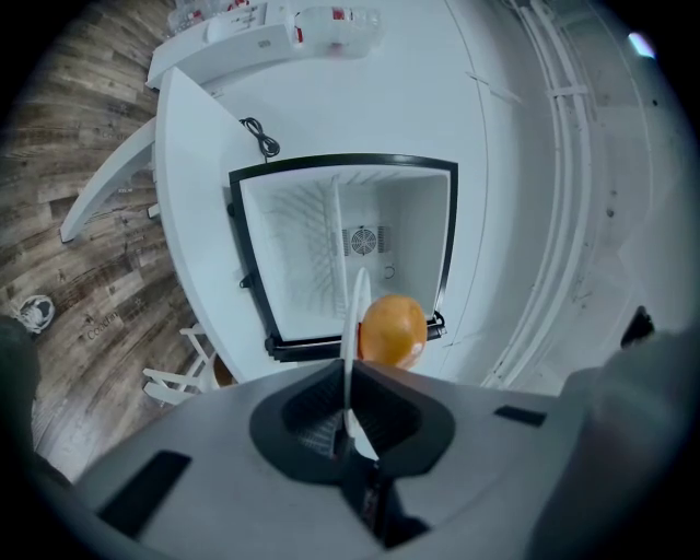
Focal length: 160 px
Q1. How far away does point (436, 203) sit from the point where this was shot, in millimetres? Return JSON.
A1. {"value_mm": 334}

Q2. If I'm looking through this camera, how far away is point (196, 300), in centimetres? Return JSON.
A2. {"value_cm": 19.3}

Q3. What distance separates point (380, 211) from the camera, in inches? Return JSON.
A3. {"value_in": 19.4}

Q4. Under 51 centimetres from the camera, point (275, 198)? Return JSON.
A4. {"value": true}

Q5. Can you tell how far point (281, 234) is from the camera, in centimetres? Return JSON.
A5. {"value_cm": 46.8}

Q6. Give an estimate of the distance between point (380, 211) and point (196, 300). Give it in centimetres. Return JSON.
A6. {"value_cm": 50.8}

